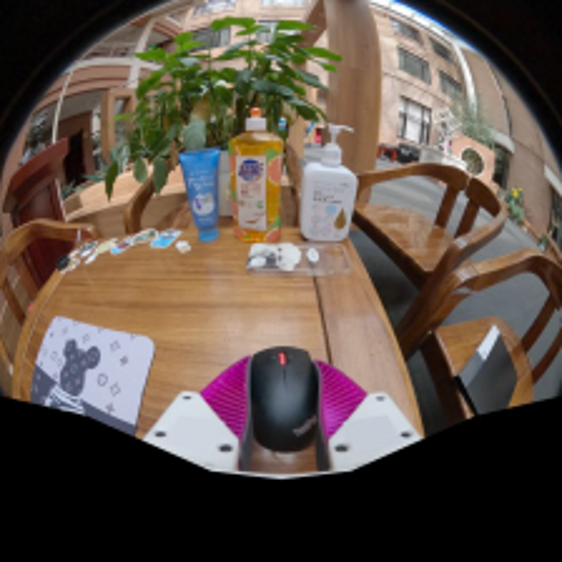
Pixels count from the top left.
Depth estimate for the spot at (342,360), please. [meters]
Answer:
about 0.204 meters
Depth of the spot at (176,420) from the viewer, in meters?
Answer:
about 0.071 meters
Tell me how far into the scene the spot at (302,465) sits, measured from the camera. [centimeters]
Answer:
about 12.6 centimeters
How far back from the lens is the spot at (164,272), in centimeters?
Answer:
about 30.4 centimeters
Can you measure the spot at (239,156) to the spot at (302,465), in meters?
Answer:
about 0.368 meters
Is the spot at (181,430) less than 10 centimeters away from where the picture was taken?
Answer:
yes
